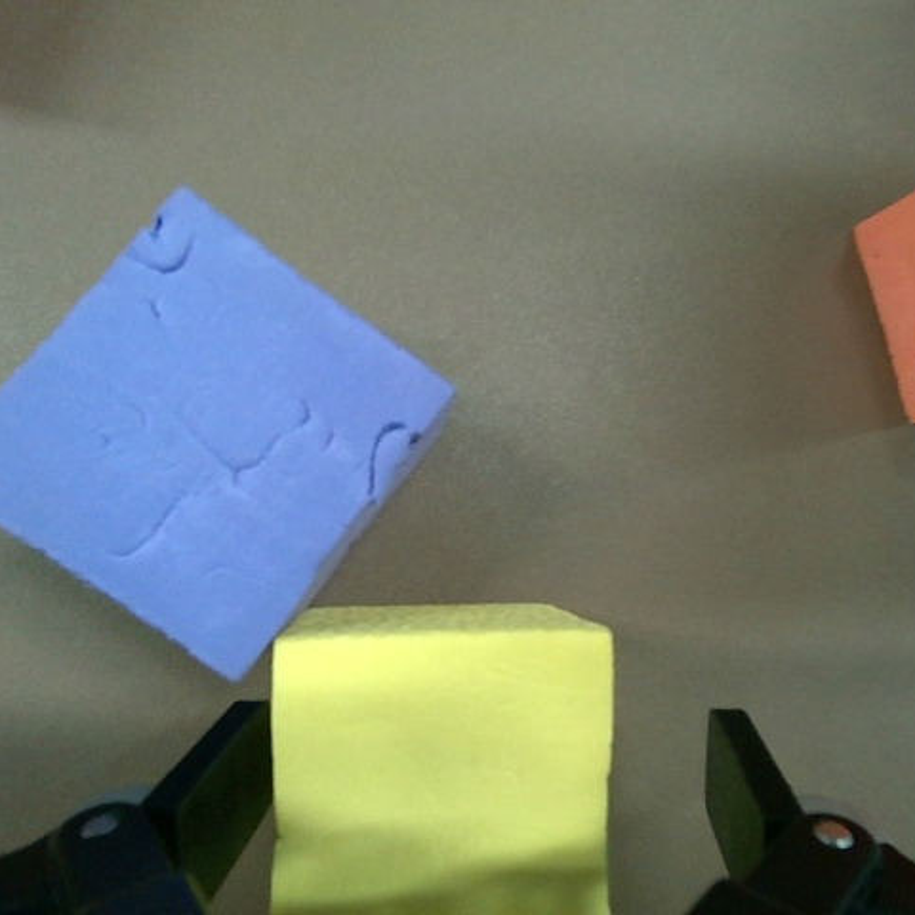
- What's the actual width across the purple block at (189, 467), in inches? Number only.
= 2.3
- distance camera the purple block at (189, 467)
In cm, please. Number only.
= 11.9
